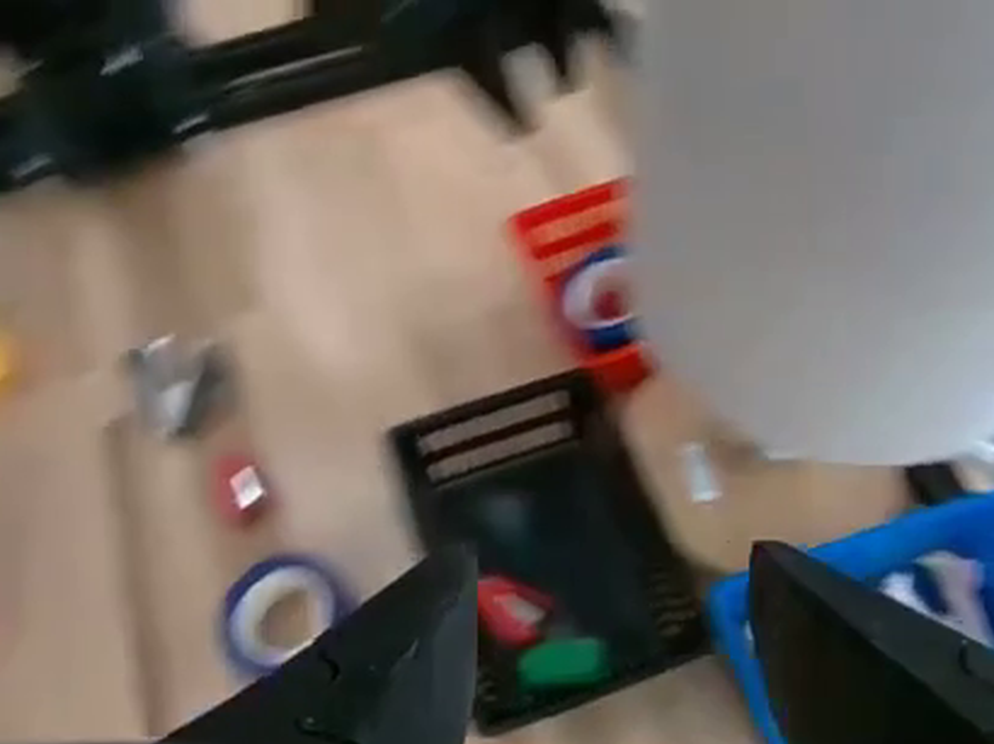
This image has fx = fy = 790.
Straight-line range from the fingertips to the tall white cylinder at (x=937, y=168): 10.3 cm.
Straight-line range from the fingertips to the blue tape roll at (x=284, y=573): 31.5 cm.
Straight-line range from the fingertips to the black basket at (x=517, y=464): 32.3 cm.
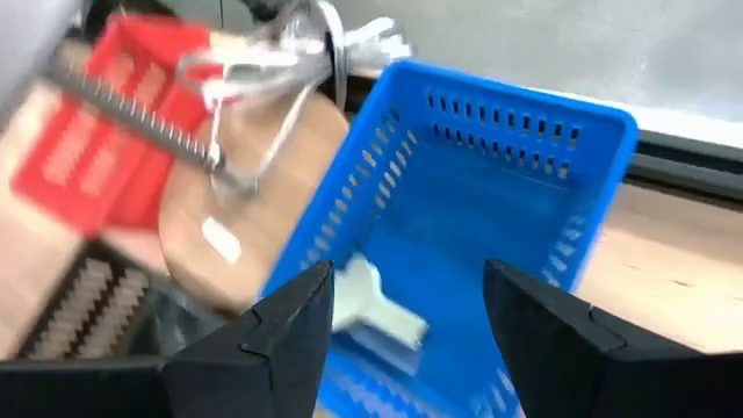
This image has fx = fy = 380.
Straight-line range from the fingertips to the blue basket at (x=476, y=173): 11.1 cm.
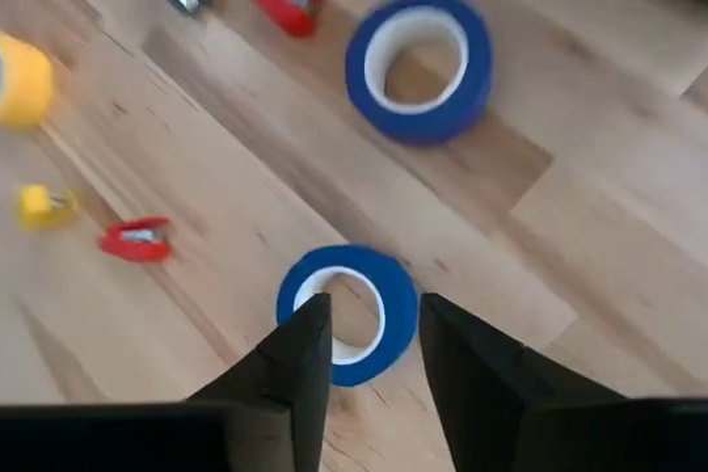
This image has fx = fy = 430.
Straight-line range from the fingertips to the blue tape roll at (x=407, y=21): 12.8 cm.
